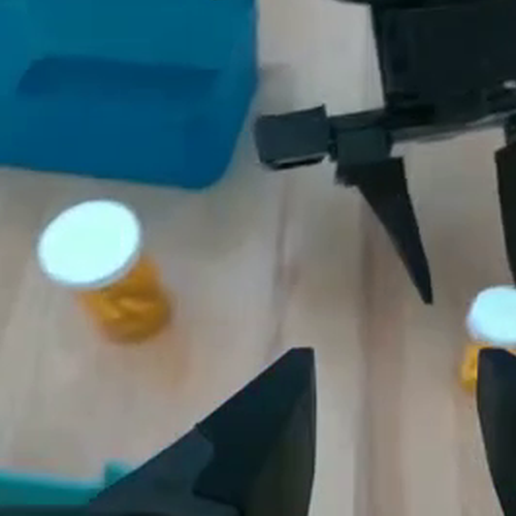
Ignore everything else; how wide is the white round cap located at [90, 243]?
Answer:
4.6 cm
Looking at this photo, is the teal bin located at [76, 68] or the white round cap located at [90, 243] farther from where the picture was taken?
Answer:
The teal bin
